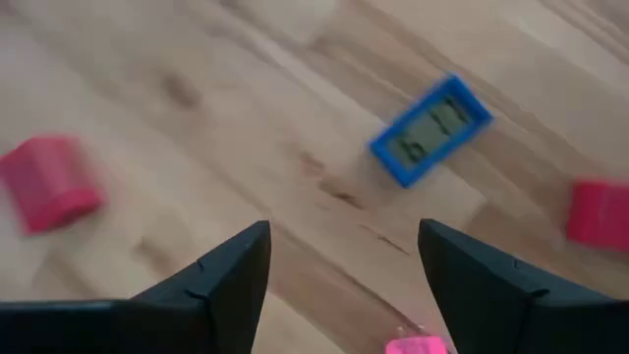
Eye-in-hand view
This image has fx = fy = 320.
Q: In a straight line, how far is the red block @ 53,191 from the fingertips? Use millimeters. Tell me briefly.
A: Around 211 millimetres to the red block @ 53,191.
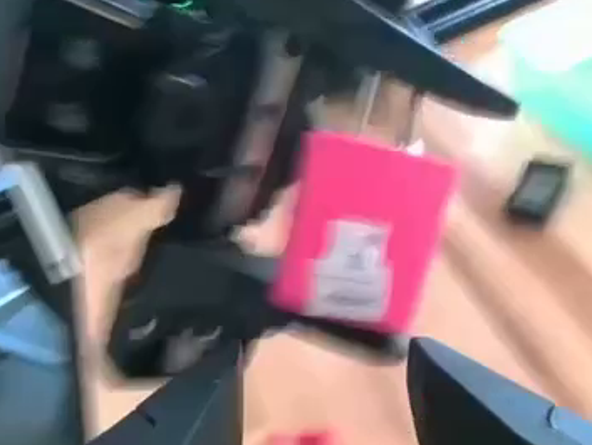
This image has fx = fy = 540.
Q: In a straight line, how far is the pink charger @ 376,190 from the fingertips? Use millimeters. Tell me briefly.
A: Around 39 millimetres to the pink charger @ 376,190.
